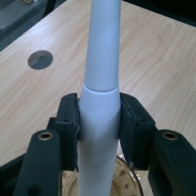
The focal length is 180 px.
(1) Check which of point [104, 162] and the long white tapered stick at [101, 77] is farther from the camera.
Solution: Between point [104, 162] and the long white tapered stick at [101, 77], the greater distance from the camera belongs to point [104, 162].
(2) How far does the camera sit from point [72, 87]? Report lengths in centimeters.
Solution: From where the picture was taken, point [72, 87] is about 30.5 centimeters away.
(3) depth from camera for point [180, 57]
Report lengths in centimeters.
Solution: Point [180, 57] is at a depth of 34.1 centimeters.
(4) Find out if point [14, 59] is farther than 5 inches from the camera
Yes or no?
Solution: Yes
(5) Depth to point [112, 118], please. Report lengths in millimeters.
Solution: The distance from the camera to point [112, 118] is 90 millimeters.
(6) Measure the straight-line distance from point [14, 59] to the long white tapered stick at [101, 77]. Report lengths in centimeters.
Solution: Between point [14, 59] and the long white tapered stick at [101, 77], the distance is 31.2 centimeters.
